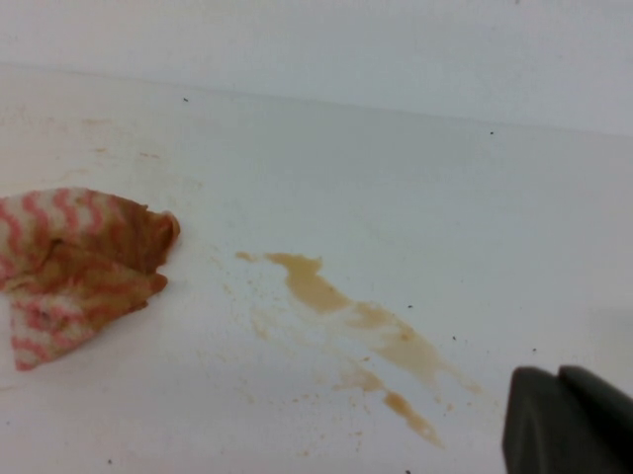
Need depth of the wet brown spill at (356, 321) from the camera. Measure in centimetres. No need to be exact. Number only.
38
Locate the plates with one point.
not visible
Give an estimate of the distance between pixel (339, 138) and pixel (318, 275). Measure in centimetres. No need to be exact. Number only.
19
Give a pixel on the cloth, and its distance along the optical axis in centimetres.
(80, 272), 35 centimeters
